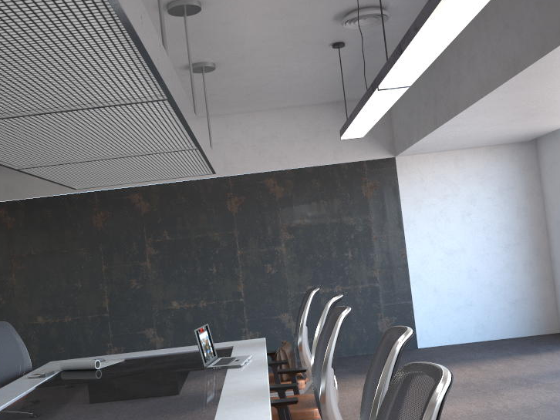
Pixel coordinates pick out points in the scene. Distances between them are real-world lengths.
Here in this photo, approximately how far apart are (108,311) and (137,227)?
118 cm

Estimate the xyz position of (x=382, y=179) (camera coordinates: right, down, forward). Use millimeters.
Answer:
(1358, -406, 9133)

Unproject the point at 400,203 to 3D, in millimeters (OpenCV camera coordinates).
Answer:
(1590, -79, 9120)

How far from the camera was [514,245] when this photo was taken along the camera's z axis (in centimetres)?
914

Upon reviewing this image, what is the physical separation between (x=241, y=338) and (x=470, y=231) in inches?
131

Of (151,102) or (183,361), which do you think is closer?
(151,102)

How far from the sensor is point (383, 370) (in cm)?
242

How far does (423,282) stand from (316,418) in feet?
16.4

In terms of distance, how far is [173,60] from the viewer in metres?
6.33

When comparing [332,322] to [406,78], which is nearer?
[332,322]

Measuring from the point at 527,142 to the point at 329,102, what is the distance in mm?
2664

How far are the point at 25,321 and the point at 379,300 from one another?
15.3ft

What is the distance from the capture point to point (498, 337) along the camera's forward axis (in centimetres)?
906

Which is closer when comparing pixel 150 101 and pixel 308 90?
pixel 150 101

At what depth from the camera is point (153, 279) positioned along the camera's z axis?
29.4 feet

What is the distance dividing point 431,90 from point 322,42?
1.41 meters

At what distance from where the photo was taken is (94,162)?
5.13 m

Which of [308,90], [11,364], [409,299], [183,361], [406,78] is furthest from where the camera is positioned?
[409,299]

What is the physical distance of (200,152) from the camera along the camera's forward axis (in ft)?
16.7

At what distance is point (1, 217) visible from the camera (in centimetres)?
895

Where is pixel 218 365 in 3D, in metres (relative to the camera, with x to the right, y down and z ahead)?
(-0.41, 1.05, 4.59)

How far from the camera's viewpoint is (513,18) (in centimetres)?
486

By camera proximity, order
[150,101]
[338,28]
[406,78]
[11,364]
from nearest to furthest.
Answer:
[150,101], [406,78], [11,364], [338,28]
